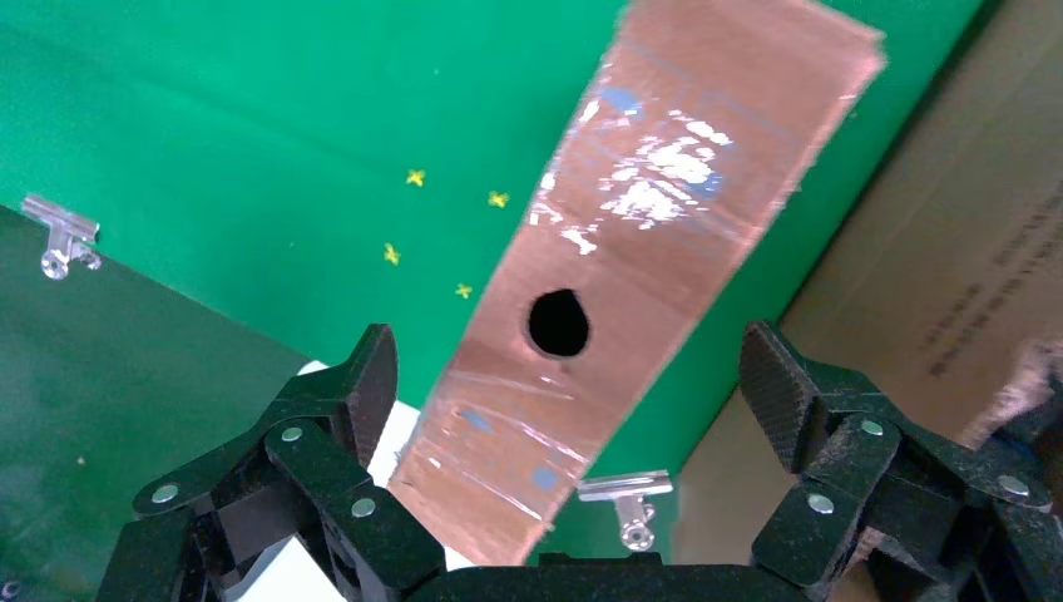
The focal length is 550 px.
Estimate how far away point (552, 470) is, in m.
0.163
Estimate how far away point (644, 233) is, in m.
0.138
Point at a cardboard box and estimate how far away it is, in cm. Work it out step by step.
Location: (639, 262)
Edges: (533, 198), (701, 316)
Apparent size = √((701 - 533)² + (316 - 198)²) = 205 px
Physical size ≈ 5.3 cm
Distance from the camera = focal length · physical size / apparent size = 550 · 5.3 / 205 = 14.2 cm
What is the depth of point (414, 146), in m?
0.375
